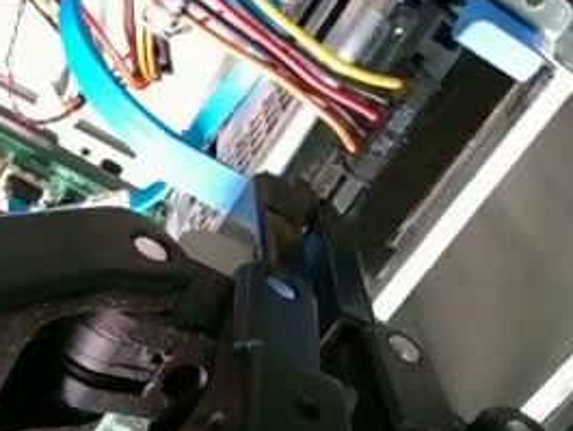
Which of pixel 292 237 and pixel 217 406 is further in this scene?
pixel 292 237

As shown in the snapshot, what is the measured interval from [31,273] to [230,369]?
0.03 m

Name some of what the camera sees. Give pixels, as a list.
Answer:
- flat blue cable (167,157)

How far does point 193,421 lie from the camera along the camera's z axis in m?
0.10

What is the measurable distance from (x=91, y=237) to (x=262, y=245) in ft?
0.12

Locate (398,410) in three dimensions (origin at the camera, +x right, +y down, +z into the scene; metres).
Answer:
(0.015, 0.026, 0.111)

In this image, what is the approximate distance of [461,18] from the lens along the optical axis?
0.17 metres

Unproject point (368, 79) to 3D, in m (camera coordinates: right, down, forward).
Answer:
(0.016, -0.026, 0.169)

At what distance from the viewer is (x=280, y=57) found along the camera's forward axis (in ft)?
0.55

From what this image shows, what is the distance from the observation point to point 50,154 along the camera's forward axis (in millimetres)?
323

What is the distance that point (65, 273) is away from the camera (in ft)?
0.32

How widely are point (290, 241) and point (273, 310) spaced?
0.03 meters

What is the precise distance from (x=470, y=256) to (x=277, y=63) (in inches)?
6.10

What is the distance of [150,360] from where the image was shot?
0.360 ft

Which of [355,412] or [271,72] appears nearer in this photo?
[355,412]

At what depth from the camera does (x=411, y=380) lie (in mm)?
121

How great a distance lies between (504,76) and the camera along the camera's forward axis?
17.7cm

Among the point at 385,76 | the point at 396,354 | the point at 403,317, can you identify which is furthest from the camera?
the point at 403,317
